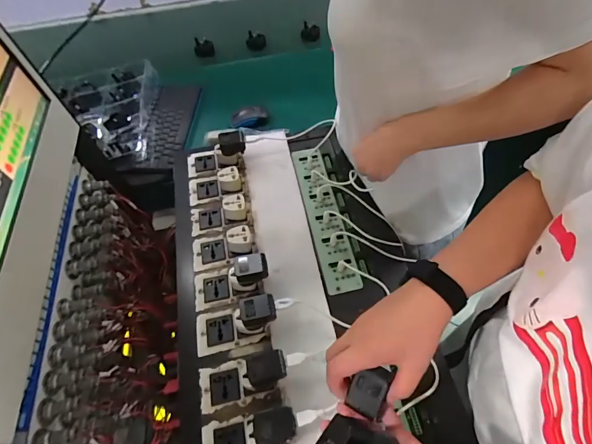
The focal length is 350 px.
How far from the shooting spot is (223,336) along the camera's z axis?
0.547 metres

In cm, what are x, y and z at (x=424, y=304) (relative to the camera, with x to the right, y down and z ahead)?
(12.4, 8.0, 33.0)

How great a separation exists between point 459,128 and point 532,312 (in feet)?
0.713

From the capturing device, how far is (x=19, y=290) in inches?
22.45

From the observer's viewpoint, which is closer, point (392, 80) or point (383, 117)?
point (392, 80)

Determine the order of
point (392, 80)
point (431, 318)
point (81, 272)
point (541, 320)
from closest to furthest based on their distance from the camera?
point (541, 320) → point (431, 318) → point (392, 80) → point (81, 272)

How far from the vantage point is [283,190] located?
684 millimetres

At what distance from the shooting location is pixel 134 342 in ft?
1.984

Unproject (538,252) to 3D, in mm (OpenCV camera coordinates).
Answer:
(217, 28, 299)

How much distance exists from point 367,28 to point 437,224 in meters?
0.370

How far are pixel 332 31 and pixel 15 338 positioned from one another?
0.612m

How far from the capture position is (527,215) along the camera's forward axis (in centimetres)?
33.3

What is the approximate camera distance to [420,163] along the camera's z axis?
1.771 ft

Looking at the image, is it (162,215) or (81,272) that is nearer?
(81,272)

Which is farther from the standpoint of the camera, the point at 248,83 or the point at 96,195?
the point at 248,83

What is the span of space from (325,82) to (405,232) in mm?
525

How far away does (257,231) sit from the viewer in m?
0.634

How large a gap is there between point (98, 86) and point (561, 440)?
1147 mm

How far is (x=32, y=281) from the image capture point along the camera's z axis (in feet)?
1.909

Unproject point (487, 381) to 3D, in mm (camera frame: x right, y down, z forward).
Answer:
(225, 187, 397)

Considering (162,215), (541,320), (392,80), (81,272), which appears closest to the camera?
(541,320)

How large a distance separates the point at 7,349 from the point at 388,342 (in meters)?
0.542

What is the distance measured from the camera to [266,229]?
628 mm
